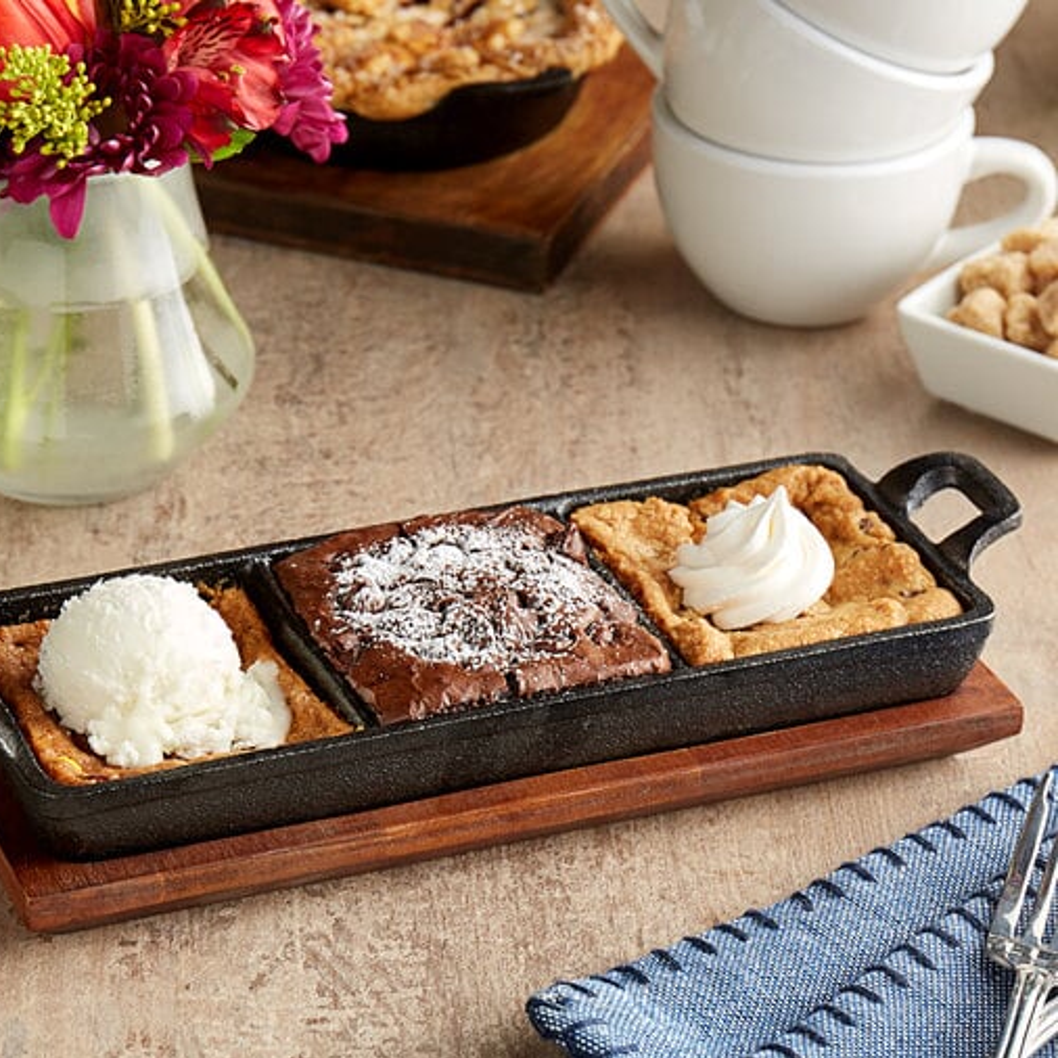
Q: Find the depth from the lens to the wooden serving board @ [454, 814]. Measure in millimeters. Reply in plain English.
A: It's 937 millimeters away.
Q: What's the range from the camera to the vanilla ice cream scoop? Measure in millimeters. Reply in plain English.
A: Somewhere near 922 millimeters.
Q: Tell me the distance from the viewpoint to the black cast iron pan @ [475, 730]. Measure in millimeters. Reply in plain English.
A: The depth is 926 millimeters.
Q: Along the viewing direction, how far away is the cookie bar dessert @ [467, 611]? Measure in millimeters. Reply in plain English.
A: Somewhere near 958 millimeters.
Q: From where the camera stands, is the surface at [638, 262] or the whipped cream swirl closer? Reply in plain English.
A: The whipped cream swirl, I think.
